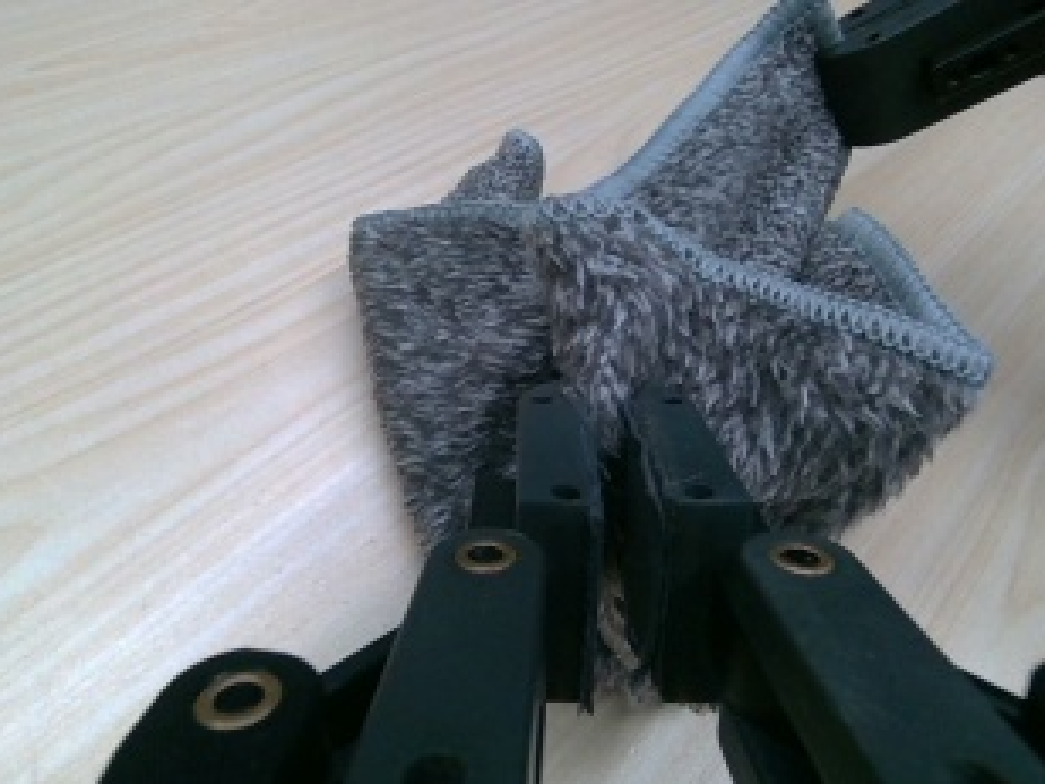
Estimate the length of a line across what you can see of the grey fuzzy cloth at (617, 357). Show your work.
Physical span: about 11.9 cm
Opposite edges: (396, 461), (885, 233)
Span in the image = sqrt((885 - 396)^2 + (461 - 233)^2) = 540 px
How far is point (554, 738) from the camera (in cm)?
15.5
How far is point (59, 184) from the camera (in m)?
0.243
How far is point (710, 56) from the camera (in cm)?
36.3
